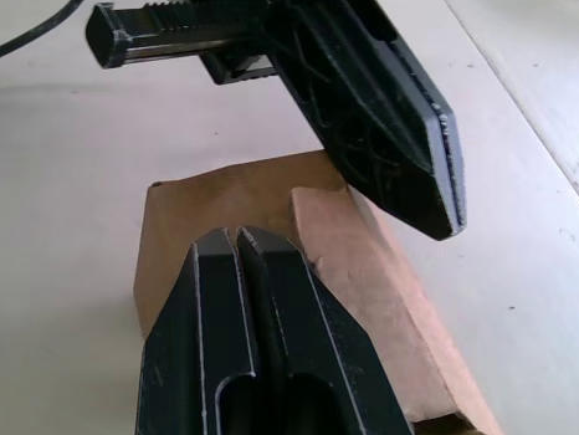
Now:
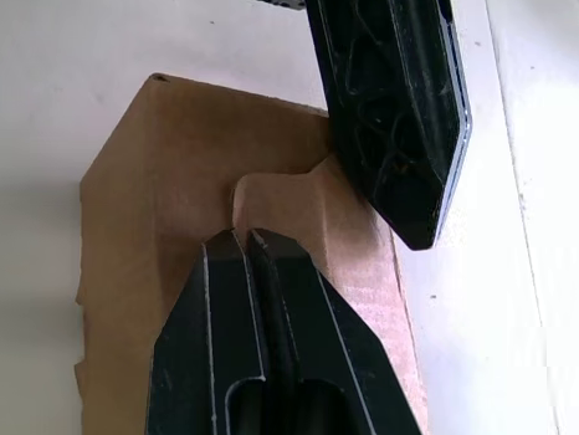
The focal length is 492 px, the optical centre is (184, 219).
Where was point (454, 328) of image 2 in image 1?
[549, 332]
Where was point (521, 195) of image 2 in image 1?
[575, 184]
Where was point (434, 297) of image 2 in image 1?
[512, 308]
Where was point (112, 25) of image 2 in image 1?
[133, 162]
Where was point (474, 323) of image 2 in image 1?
[570, 322]
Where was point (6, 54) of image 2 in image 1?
[55, 210]
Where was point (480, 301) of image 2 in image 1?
[569, 297]
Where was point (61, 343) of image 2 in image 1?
hidden
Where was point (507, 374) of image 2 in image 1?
out of view
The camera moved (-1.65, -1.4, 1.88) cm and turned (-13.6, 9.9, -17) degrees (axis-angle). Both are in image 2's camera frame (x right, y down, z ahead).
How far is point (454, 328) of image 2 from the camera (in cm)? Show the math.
Match in image 1: (549, 332)
Lens distortion: too large to triangulate
Depth by eye: about 20.6 cm
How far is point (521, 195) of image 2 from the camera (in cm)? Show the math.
Match in image 1: (575, 184)
Lens distortion: too large to triangulate
Depth by eye: about 25.3 cm
